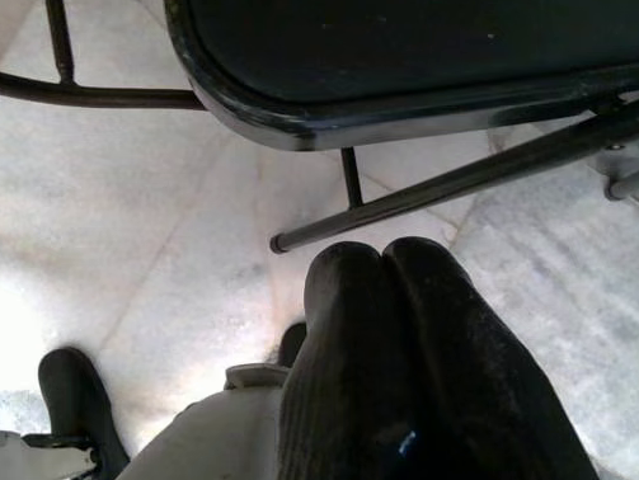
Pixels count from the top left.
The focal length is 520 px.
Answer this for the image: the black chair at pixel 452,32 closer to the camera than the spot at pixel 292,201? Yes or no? yes
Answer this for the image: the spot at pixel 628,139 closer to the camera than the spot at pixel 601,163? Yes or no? yes
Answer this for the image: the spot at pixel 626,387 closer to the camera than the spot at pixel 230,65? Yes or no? no
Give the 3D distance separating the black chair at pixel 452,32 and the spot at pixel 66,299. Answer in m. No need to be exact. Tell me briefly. Around 0.60 m.
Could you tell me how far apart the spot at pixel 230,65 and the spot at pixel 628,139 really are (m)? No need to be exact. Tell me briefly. roughly 0.20 m
